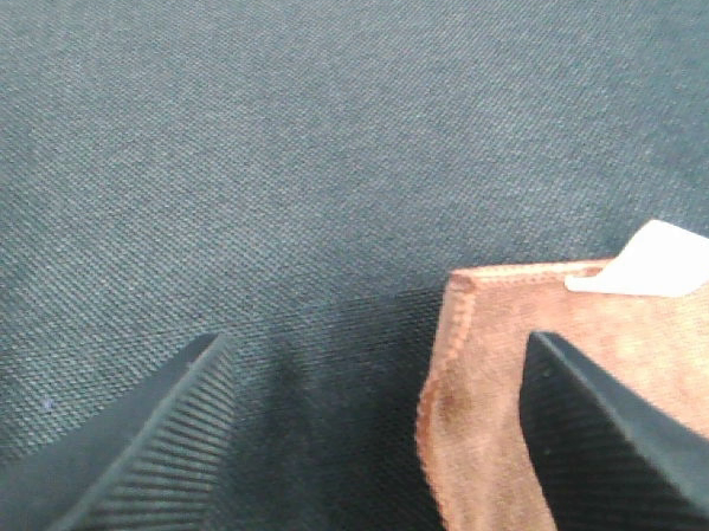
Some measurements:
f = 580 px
the tag at pixel [652, 260] left-right relation to gripper - Right.
depth reading for the tag at pixel [652, 260] - 17.4 cm.
